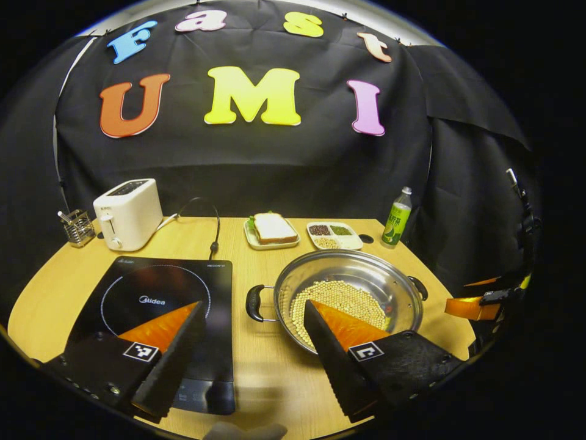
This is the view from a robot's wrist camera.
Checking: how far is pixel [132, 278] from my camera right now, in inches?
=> Somewhere near 9.3 inches.
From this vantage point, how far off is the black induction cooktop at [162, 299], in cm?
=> The black induction cooktop at [162, 299] sits about 22.1 centimeters away.
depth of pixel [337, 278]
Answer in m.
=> Its depth is about 0.367 meters.
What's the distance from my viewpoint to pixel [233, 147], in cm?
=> Its depth is about 58.0 centimeters.
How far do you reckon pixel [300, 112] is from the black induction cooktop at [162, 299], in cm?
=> Just about 71.4 centimeters.
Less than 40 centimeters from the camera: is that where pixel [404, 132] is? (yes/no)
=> No.
